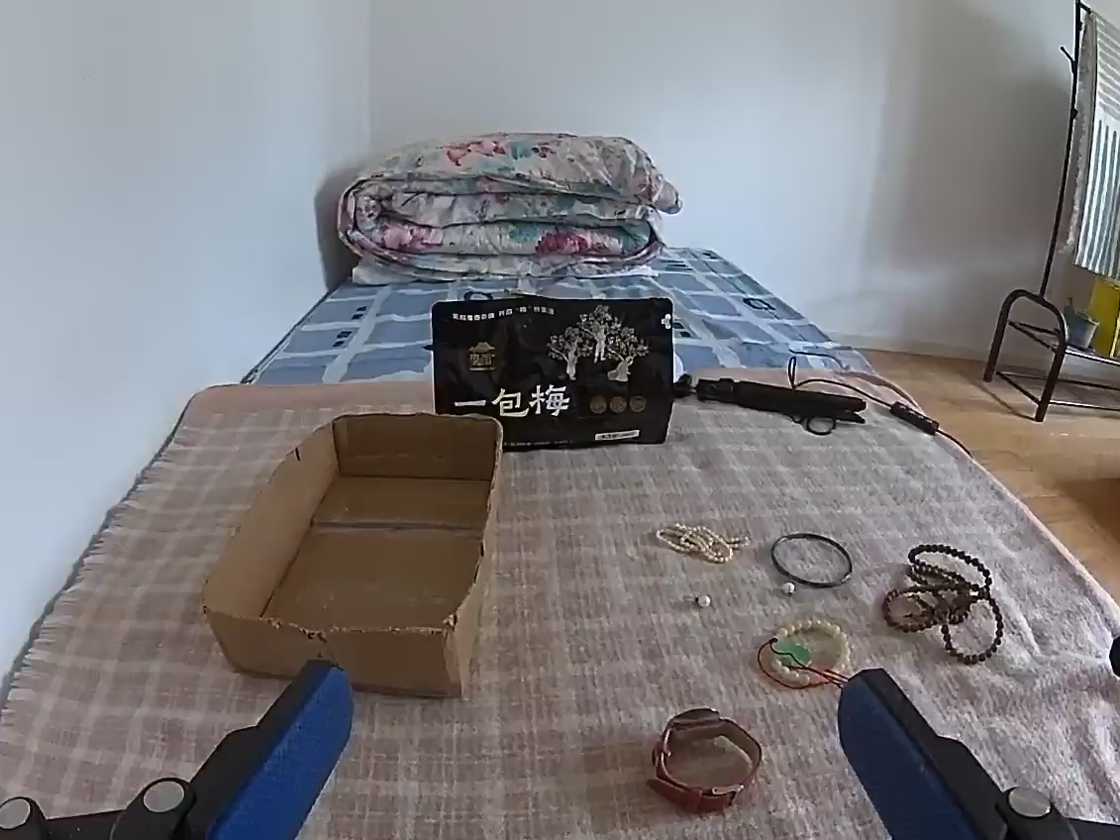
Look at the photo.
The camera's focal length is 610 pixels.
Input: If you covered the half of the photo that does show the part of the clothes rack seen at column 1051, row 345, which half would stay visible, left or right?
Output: left
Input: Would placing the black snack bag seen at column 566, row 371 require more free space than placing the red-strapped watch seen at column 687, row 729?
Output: yes
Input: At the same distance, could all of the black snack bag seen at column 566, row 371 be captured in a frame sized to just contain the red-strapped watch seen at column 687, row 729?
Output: no
